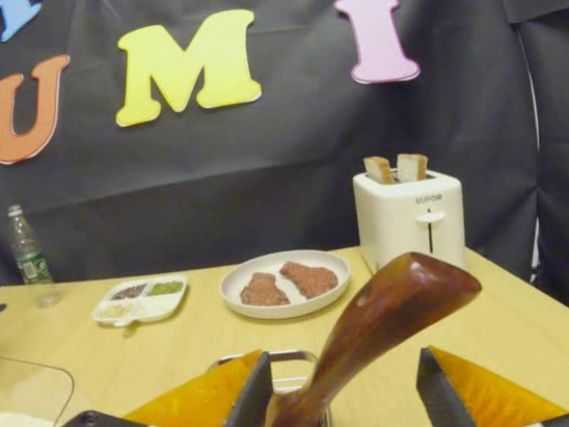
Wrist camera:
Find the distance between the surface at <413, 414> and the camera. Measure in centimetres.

21.2

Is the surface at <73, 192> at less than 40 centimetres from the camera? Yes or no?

no

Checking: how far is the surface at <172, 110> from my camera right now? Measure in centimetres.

70.8

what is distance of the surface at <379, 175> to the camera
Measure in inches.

18.2

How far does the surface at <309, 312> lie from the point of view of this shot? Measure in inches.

16.4

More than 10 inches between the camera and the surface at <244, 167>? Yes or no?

yes

